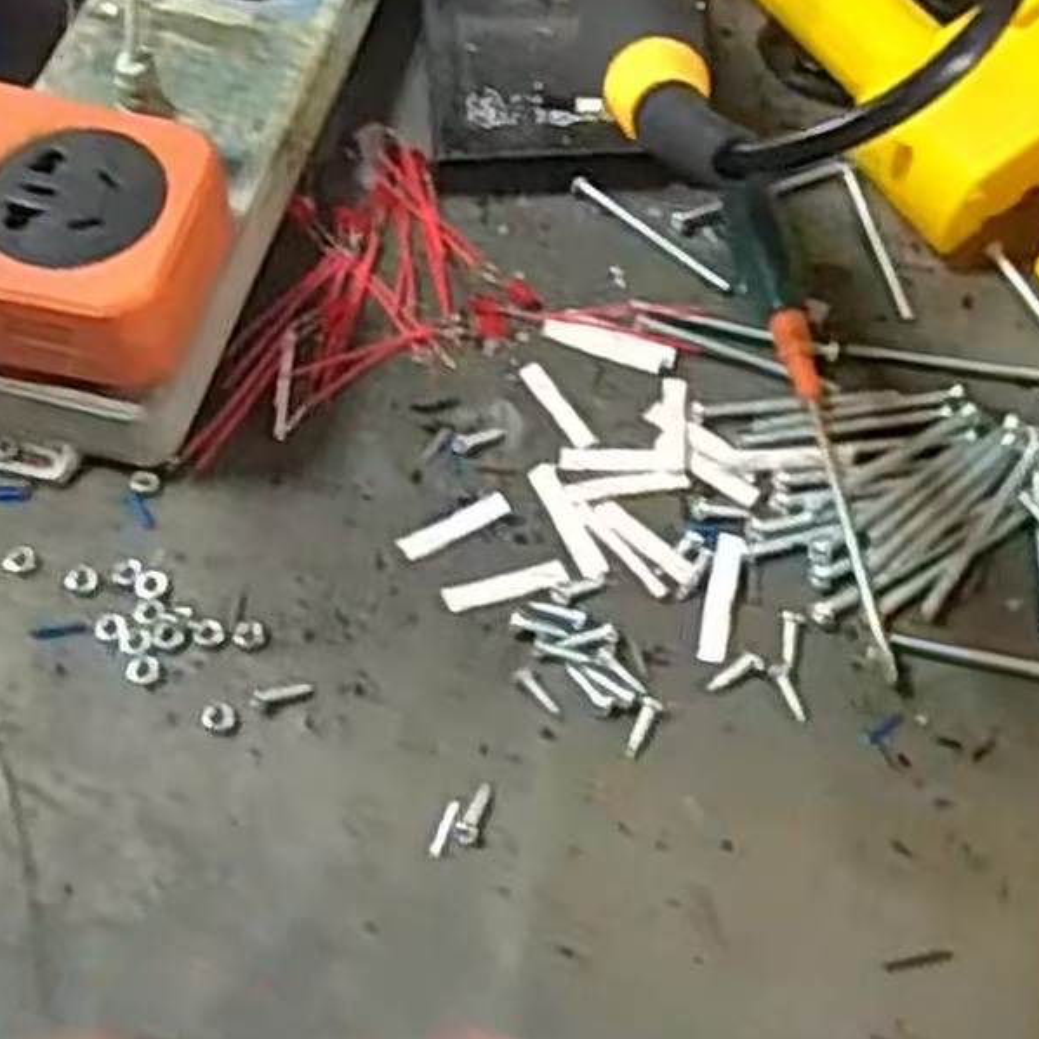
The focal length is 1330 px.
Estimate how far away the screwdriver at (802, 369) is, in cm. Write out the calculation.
Edge pixels: (741, 181), (890, 686)
Real size parallel to the image plane ≈ 13.7 cm
Size in the image = √((890 − 741)² + (686 − 181)²) = 527 px
Distance from the camera = focal length × real size / size in the image = 1330 × 13.7 / 527 = 34.6 cm
